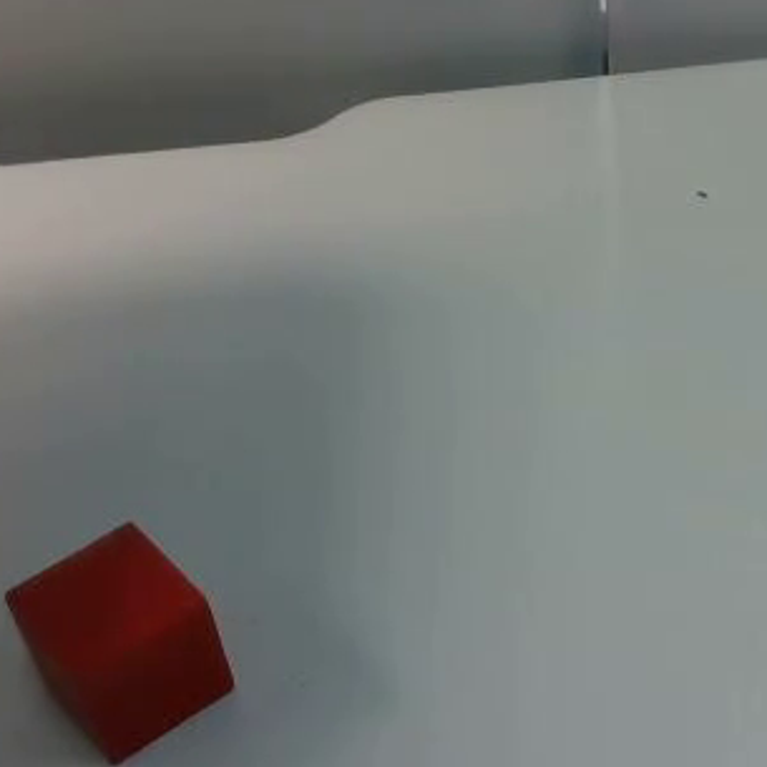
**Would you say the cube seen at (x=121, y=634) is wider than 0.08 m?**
Nope

